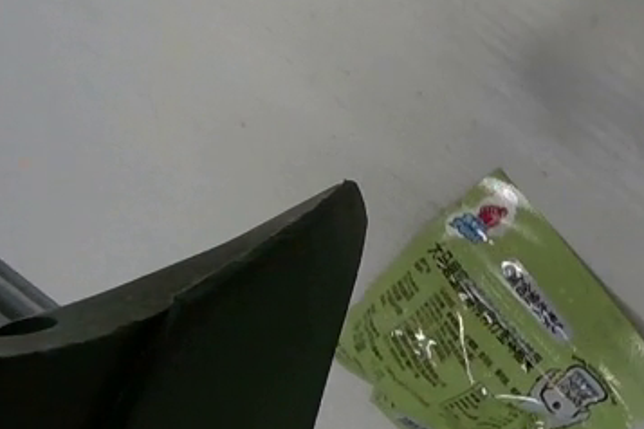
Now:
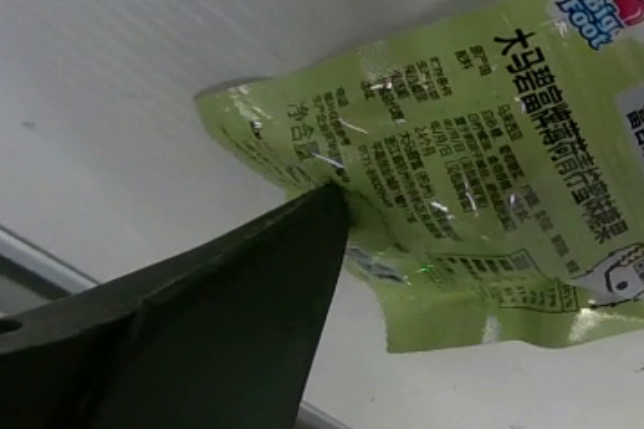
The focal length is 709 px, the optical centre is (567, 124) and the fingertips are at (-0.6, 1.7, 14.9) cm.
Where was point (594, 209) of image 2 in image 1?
[515, 347]
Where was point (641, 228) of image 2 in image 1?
[550, 356]
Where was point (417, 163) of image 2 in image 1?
[413, 337]
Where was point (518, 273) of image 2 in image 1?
[491, 407]
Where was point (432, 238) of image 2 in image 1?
[432, 388]
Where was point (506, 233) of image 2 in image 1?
[466, 372]
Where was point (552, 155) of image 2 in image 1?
[476, 313]
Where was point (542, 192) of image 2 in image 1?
[477, 339]
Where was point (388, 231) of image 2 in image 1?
[412, 392]
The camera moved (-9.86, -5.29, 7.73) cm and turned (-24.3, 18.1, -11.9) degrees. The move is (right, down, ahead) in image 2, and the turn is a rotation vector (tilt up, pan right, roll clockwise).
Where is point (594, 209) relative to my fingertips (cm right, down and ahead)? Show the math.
Same point in image 1: (515, 347)
Lens distortion: small
Corrected for the turn = (515, 347) rotated by (24.3, -18.1, 11.9) degrees = (265, 3)
Disparity in x = 265 - 594 = -329 px
Pixels from centre = 265 - 567 = -302 px
Depth = (focal length * move right - pixels from centre * move ahead) / disparity = (709 * (-9.86) - (-302) * 7.73) / (-329) = (-6990.74 - (-2334.46)) / (-329) = -4656.28 / (-329) = 14.2 cm
Right of the camera = (x - centre x) * depth / focal length = (594 - 567) * 14.2 / 709 = 0.5 cm
Down from the camera = (y - centre y) * depth / focal length = (209 - 124) * 14.2 / 709 = 1.7 cm
From the fingertips = (right, down, depth) - fingertips = (0.5, 1.7, 14.2) - (-0.6, 1.7, 14.9) = (1.1, 0.0, -0.7) cm
Between the fingers? yes
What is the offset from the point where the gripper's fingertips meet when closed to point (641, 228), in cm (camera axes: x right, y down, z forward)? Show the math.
Same point in image 1: (550, 356)
Lens distortion: small
Corrected for the turn = (550, 356) rotated by (24.3, -18.1, 11.9) degrees = (303, 19)
Disparity in x = 303 - 641 = -338 px
Pixels from centre = 303 - 567 = -264 px
Depth = (focal length * move right - pixels from centre * move ahead) / disparity = (709 * (-9.86) - (-264) * 7.73) / (-338) = (-6990.74 - (-2040.72)) / (-338) = -4950.02 / (-338) = 14.6 cm
Right of the camera = (x - centre x) * depth / focal length = (641 - 567) * 14.6 / 709 = 1.5 cm
Down from the camera = (y - centre y) * depth / focal length = (228 - 124) * 14.6 / 709 = 2.1 cm
From the fingertips = (right, down, depth) - fingertips = (1.5, 2.1, 14.6) - (-0.6, 1.7, 14.9) = (2.1, 0.4, -0.3) cm
Between the fingers? maybe
